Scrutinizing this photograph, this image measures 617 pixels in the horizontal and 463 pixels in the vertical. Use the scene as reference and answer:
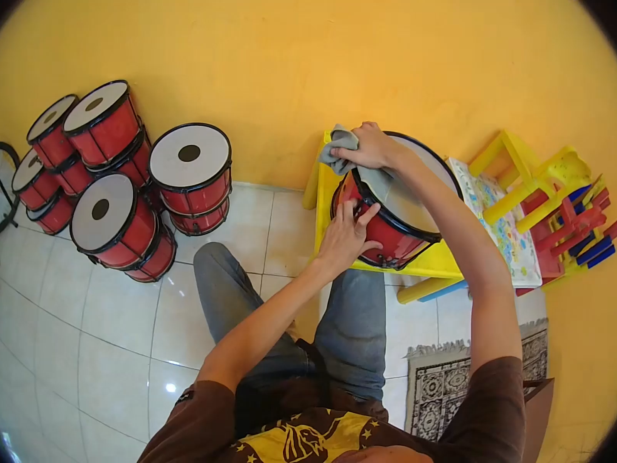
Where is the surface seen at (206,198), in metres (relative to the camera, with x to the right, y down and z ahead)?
(-0.332, -0.108, 0.723)

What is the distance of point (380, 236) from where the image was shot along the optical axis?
0.463m

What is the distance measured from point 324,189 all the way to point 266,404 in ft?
1.683

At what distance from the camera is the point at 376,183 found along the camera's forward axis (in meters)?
0.395

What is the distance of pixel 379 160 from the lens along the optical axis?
0.373m

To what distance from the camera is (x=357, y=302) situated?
526 mm

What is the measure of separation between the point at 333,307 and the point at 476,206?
0.605 m

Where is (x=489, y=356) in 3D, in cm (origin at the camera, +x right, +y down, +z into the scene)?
(19.8, 13.2, 17.4)

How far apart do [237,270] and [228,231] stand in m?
0.424

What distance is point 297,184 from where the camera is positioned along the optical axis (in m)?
1.049

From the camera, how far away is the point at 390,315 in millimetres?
894

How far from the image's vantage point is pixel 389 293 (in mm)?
929

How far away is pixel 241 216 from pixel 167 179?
0.437m

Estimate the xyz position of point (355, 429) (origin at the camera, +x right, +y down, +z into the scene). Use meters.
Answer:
(0.065, 0.258, 0.227)

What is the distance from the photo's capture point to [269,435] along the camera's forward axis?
22.5 centimetres

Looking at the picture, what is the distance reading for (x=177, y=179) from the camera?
22.64 inches
